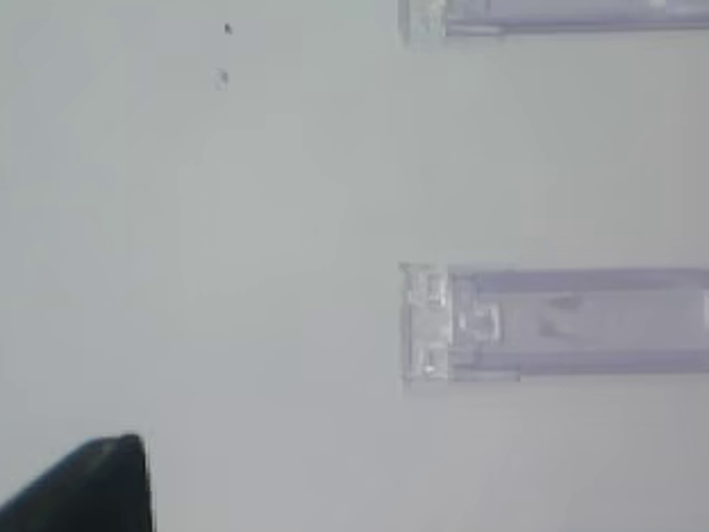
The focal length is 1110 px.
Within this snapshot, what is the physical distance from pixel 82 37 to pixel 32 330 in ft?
0.363

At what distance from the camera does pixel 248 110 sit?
0.388 meters

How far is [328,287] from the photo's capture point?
360mm

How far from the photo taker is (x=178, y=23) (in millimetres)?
405

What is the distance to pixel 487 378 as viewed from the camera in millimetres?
343

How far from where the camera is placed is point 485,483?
0.331m

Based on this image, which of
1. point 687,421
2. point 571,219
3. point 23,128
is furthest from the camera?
point 23,128

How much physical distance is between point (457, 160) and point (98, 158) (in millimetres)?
122

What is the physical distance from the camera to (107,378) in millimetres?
355

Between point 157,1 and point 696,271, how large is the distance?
0.703 ft

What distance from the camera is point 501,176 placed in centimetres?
36.9

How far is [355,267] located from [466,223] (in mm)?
39

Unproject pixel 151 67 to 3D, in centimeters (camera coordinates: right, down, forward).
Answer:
(-7.1, -7.0, 39.9)

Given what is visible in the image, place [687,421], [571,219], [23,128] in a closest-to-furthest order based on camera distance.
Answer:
[687,421] < [571,219] < [23,128]

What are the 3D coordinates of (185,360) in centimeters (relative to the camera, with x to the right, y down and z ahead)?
(-5.2, 2.9, 35.5)

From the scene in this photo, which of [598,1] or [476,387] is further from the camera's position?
[598,1]

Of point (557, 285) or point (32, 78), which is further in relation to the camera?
point (32, 78)

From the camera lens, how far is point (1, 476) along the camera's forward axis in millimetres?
346

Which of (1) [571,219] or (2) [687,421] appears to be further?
(1) [571,219]

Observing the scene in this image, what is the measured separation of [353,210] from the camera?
37.0cm

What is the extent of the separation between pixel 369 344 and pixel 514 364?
0.046 m

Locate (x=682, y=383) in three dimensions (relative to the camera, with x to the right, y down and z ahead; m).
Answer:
(0.101, 0.036, 0.337)

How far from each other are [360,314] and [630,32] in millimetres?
141
